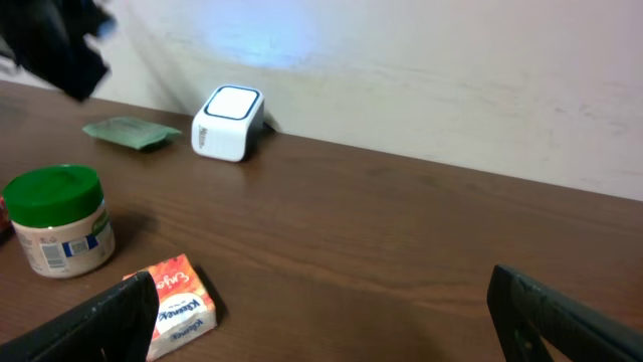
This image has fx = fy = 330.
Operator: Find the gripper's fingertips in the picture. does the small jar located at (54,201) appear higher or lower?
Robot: The small jar located at (54,201) is higher in the picture.
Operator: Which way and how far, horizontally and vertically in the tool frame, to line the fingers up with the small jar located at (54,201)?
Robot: Move 20.6 centimetres left and 4.8 centimetres down.
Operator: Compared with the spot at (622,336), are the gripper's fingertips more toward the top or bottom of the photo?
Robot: The gripper's fingertips are nearer the top of the photo than the spot at (622,336).
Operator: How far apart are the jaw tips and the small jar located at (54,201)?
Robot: That's about 25.7 centimetres.
